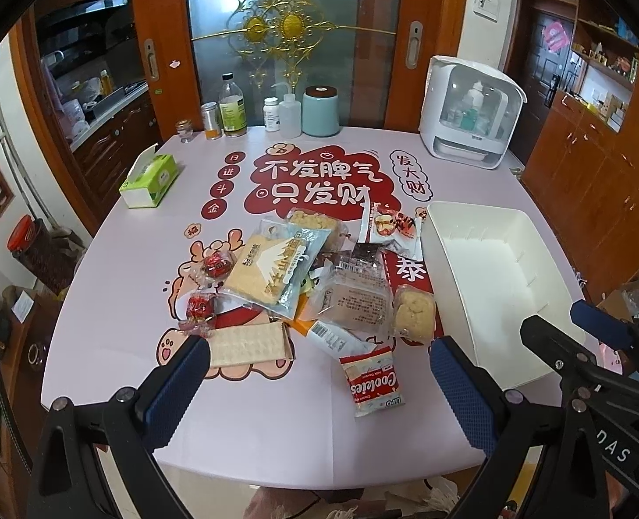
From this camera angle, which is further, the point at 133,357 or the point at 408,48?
the point at 408,48

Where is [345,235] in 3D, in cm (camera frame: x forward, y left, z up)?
(47.7, -4.6, 4.3)

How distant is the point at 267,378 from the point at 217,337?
0.088 metres

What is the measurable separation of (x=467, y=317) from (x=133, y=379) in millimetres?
465

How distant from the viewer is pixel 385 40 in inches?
22.19

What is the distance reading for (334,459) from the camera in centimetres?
25.7

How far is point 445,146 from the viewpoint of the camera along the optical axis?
63.2cm

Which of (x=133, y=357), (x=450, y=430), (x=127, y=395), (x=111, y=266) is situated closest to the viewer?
(x=127, y=395)

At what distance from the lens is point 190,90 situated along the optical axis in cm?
64.1

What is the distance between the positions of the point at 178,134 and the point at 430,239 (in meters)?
0.839

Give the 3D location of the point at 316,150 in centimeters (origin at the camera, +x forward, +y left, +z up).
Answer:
(66.0, 0.8, 28.4)

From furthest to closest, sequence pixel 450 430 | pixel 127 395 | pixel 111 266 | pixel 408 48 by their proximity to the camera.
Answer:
pixel 408 48 → pixel 111 266 → pixel 450 430 → pixel 127 395

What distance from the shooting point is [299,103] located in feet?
2.097

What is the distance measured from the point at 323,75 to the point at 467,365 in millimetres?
831

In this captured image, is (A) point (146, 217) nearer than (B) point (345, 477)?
No

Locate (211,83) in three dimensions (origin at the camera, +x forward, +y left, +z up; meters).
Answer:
(0.654, 0.333, 0.544)

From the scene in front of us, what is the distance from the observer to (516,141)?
229.7 cm

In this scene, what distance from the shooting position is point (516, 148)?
233.1 centimetres

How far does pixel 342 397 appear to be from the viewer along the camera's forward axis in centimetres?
30.8

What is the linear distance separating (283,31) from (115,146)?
1310 millimetres

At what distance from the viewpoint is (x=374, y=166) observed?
621 mm

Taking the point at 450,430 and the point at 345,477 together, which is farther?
the point at 450,430

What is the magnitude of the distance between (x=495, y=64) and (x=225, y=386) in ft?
3.428
